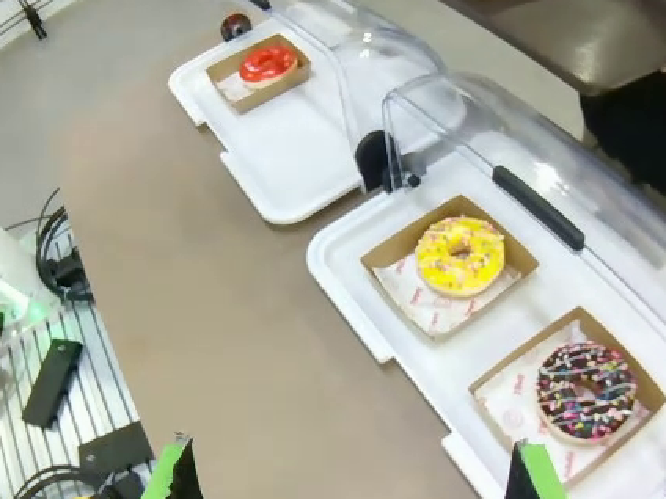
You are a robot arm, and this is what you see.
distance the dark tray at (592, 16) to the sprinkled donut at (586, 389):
0.37 metres
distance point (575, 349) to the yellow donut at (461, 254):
0.16 metres
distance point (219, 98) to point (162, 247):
0.29 metres
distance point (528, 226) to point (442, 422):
0.24 metres
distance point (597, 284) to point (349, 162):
0.35 metres
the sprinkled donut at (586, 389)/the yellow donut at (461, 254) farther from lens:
the yellow donut
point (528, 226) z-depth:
0.62 metres
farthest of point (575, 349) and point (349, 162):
point (349, 162)
